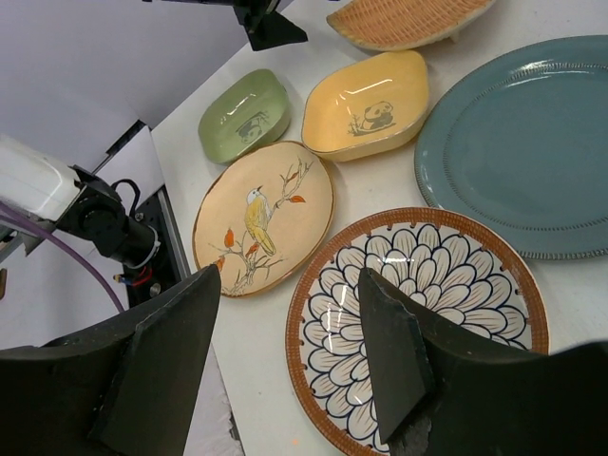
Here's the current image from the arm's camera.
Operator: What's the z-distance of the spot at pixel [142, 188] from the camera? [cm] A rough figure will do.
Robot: 63 cm.
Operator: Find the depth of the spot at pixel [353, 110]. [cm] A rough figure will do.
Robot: 45 cm.
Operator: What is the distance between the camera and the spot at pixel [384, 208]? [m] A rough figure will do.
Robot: 0.38 m.
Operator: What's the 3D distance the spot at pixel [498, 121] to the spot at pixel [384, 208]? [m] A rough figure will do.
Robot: 0.13 m.
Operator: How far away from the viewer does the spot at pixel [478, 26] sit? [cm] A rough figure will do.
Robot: 42 cm.
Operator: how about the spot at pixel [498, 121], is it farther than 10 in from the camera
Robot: Yes.
